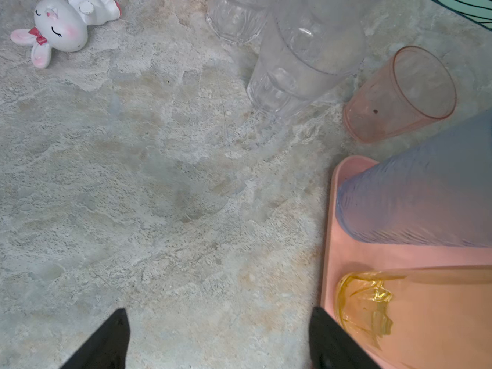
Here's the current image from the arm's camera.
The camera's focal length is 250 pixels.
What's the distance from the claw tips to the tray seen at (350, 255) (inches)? 8.3 inches.
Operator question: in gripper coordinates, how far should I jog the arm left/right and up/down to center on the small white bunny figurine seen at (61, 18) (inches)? Left by 5.2 inches; up by 4.2 inches.
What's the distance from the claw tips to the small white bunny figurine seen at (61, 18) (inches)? 9.9 inches.
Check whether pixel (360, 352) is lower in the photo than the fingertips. Yes.
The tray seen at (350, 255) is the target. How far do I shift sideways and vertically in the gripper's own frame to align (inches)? Right by 5.4 inches; down by 3.7 inches.
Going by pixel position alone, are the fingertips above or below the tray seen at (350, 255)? Below.
